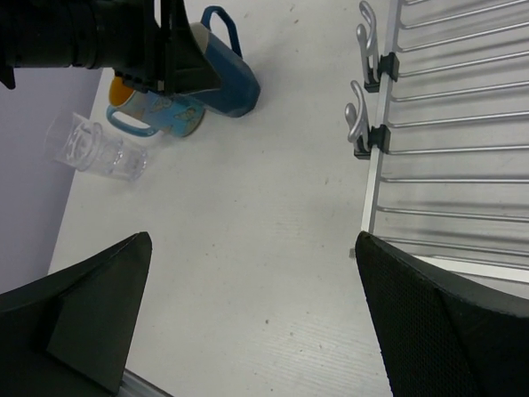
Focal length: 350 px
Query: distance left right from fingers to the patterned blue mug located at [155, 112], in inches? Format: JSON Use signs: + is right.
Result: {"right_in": -5.3}
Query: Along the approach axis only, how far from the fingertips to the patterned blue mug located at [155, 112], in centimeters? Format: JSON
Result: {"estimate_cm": 30.7}
